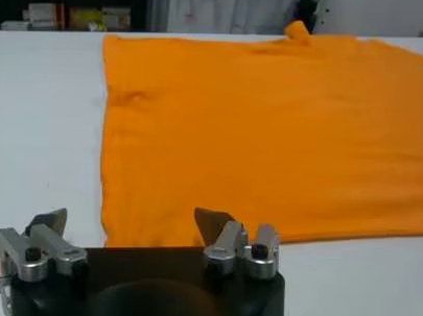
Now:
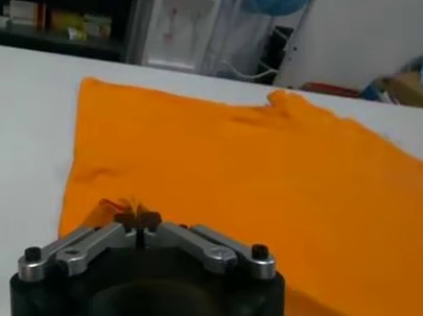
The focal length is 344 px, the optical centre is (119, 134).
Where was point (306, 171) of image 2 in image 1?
[364, 108]
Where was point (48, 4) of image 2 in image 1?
[65, 3]
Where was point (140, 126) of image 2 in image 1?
[173, 84]
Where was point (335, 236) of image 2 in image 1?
[413, 166]
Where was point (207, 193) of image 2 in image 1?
[256, 137]
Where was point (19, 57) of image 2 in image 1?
[41, 39]
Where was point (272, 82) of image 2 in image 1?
hidden
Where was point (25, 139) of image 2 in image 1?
[56, 106]
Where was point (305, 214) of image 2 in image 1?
[372, 148]
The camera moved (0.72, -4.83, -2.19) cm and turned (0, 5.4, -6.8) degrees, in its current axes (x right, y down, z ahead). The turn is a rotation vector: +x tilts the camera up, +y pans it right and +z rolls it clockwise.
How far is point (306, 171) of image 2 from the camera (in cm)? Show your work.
Match in image 1: (364, 108)
Lens distortion: small
Corrected for the turn = (364, 108) rotated by (0, -5.4, 6.8) degrees = (319, 135)
Disparity in y = 135 - 171 = -36 px
Pixels from centre = 135 - 134 = 1 px
Depth = (focal length × move down - pixels from centre × move ahead) / disparity = (344 × (-4.83) - 1 × (-2.19)) / (-36) = (-1661.52 - (-2.19)) / (-36) = -1659.33 / (-36) = 46.1 cm
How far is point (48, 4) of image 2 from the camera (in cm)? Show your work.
Match in image 1: (65, 3)
Lens distortion: small
Corrected for the turn = (65, 3) rotated by (0, -5.4, 6.8) degrees = (48, -7)
Disparity in y = -7 - 4 = -11 px
Pixels from centre = -7 - 134 = -141 px
Depth = (focal length × move down - pixels from centre × move ahead) / disparity = (344 × (-4.83) - (-141) × (-2.19)) / (-11) = (-1661.52 - 308.79) / (-11) = -1970.31 / (-11) = 179.1 cm
